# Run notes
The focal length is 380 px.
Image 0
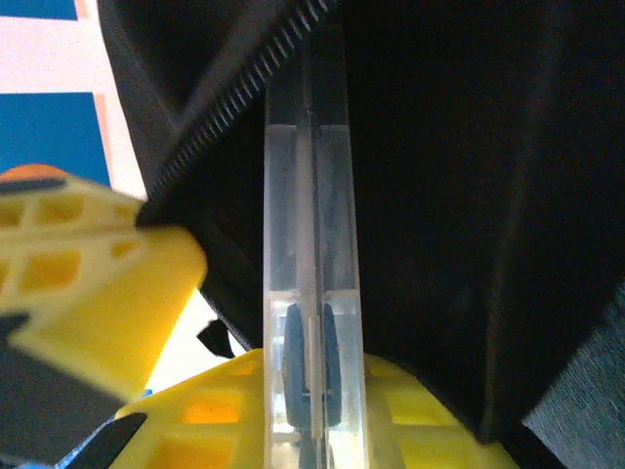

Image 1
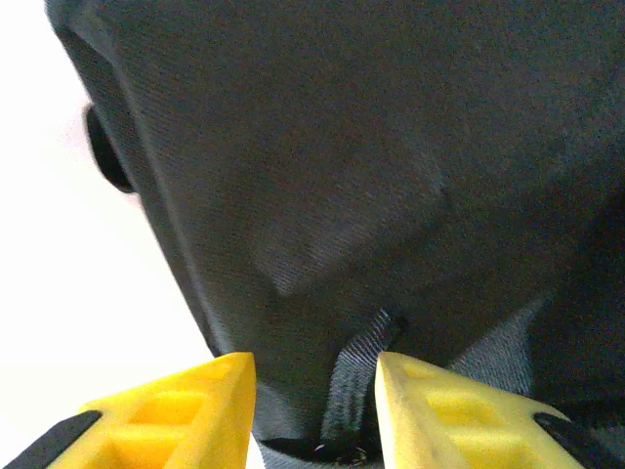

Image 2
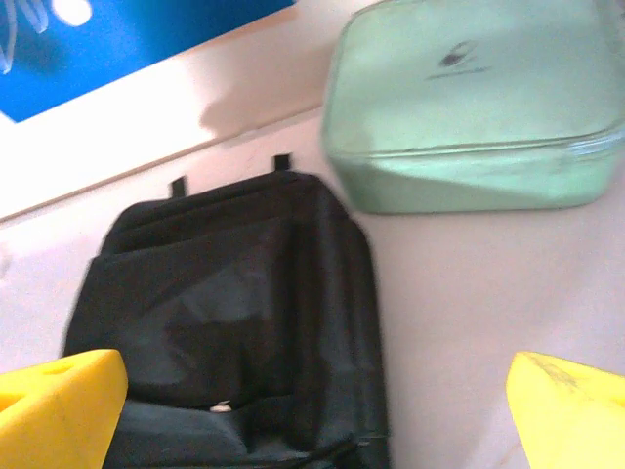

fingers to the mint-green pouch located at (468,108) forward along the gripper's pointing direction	27.0 centimetres
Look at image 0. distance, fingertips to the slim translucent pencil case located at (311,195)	4.5 centimetres
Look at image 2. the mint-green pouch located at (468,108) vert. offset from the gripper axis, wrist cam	up: 2.3 centimetres
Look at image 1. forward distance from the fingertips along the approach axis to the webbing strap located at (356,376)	0.6 centimetres
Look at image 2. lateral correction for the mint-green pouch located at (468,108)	right
